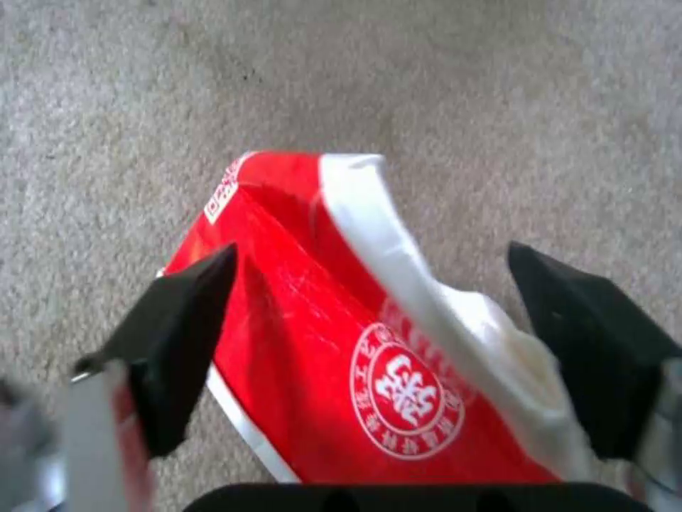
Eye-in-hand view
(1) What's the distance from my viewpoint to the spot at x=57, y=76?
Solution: 0.165 m
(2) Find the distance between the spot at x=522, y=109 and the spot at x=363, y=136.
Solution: 0.086 m
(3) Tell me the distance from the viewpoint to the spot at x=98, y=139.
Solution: 0.159 m
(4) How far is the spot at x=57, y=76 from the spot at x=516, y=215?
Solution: 0.227 m
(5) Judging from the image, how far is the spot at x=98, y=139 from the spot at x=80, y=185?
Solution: 0.018 m
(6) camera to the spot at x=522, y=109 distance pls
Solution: 0.180 m
